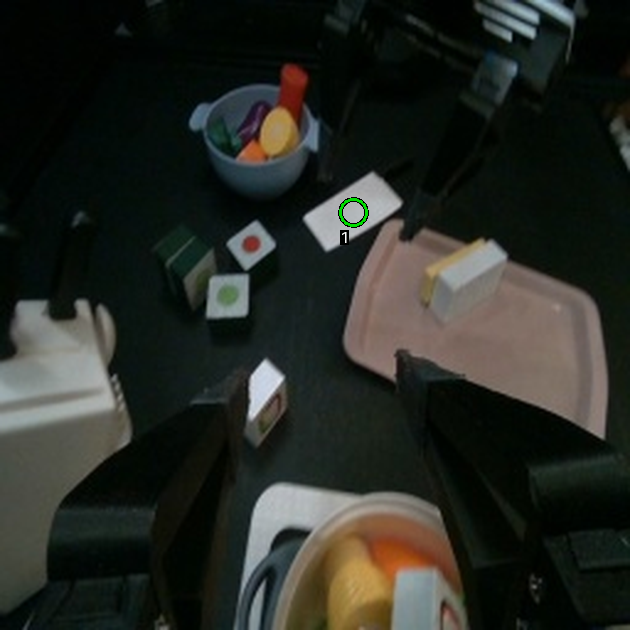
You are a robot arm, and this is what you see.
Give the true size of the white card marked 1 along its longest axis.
Measured along its longest side, the white card marked 1 is about 10.1 cm.
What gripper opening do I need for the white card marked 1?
A gripper closing on the white card marked 1 needs an opening of about 4.7 cm.
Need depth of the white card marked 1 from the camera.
The camera sees the white card marked 1 at a depth of 42.0 cm.
